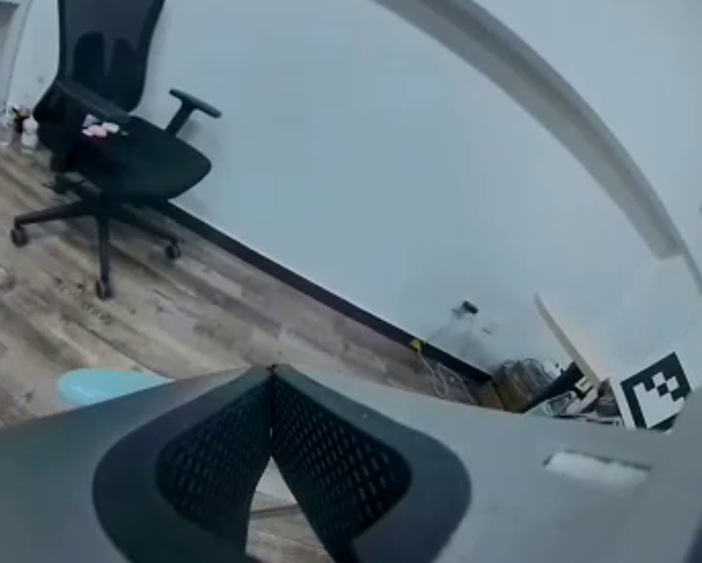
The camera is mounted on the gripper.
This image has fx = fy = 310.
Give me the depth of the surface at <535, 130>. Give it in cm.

126.7 cm

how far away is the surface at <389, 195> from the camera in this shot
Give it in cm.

138.8 cm

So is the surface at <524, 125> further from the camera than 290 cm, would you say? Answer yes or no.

no

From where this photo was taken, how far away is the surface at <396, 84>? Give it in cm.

112.1 cm

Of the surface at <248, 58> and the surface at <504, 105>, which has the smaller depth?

the surface at <248, 58>

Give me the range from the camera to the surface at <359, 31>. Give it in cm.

98.8 cm

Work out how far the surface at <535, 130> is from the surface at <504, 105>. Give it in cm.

19.8 cm

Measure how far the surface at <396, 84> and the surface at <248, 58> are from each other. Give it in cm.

62.5 cm

